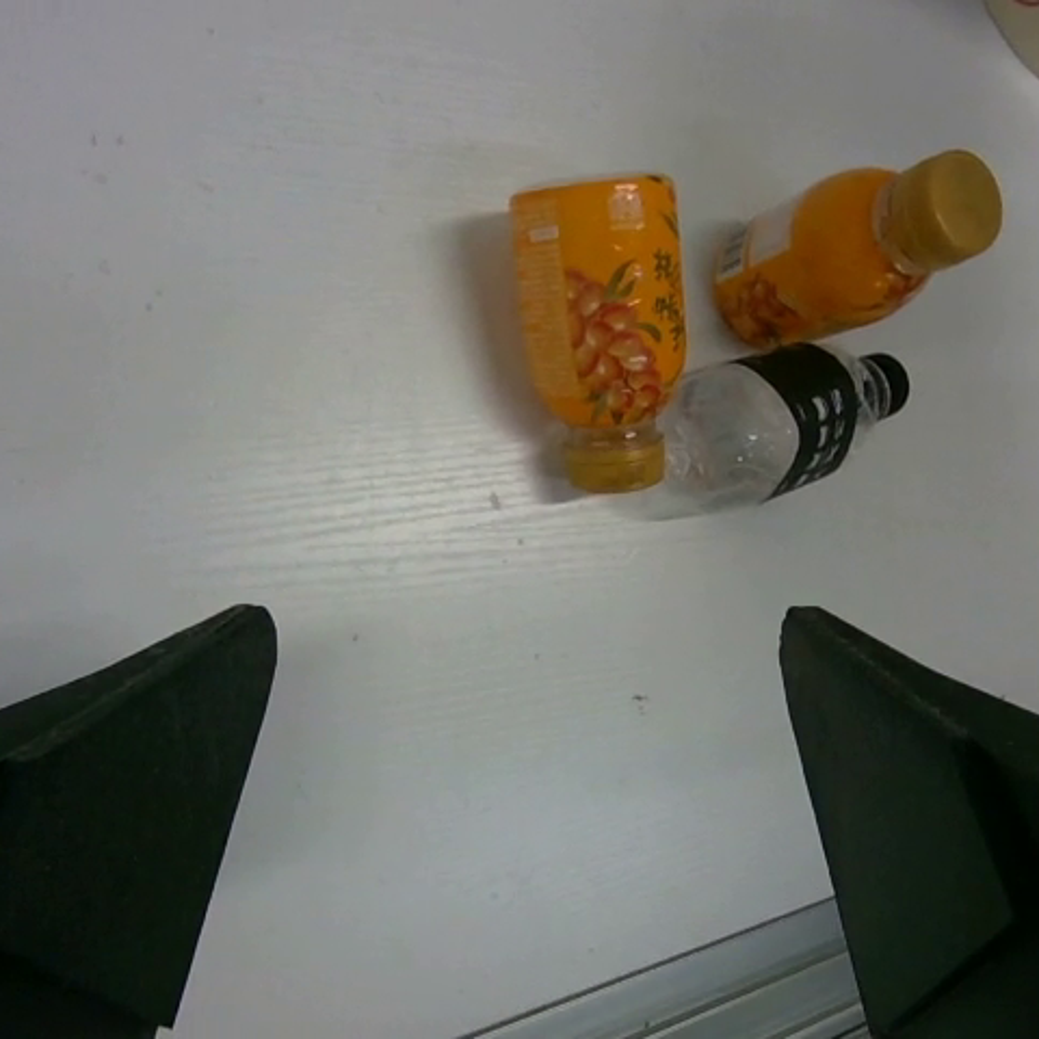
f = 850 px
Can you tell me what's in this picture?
Two orange bottles with golden caps and a clear one with a black label and cap sit on a pale, marked surface, with two dark gripper fingers reaching in from the lower sides.
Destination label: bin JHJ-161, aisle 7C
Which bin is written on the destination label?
Bin JHJ-161
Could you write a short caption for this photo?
Three bottles lie close together on a white surface in front of a dark gripper.
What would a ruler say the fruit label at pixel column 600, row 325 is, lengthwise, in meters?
0.089 m
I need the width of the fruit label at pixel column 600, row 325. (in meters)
0.062 m
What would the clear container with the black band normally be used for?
It is normally used for holding a drink, such as water.
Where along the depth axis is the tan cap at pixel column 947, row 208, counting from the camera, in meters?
0.303 m
